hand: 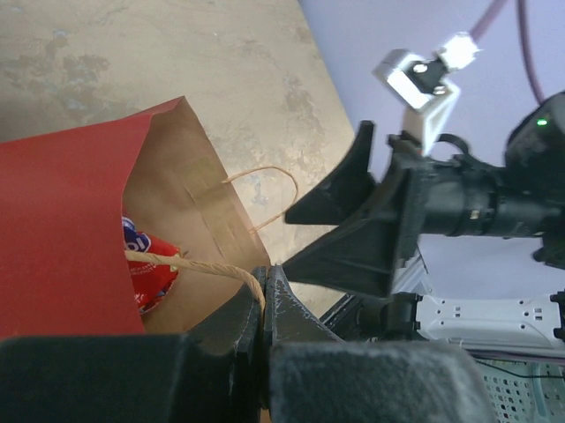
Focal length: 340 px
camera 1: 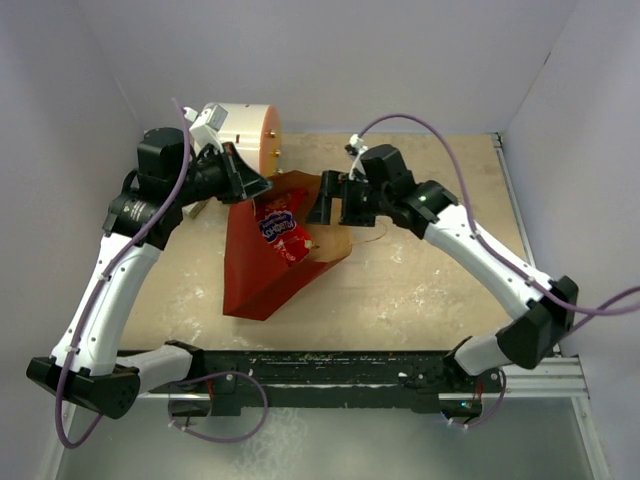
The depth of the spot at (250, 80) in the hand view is 66cm.
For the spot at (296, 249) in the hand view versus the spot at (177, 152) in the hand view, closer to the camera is the spot at (177, 152) in the hand view.
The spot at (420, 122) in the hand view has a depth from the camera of 23cm.
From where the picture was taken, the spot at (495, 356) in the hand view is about 81cm away.
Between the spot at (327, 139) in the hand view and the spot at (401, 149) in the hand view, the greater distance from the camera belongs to the spot at (327, 139) in the hand view.
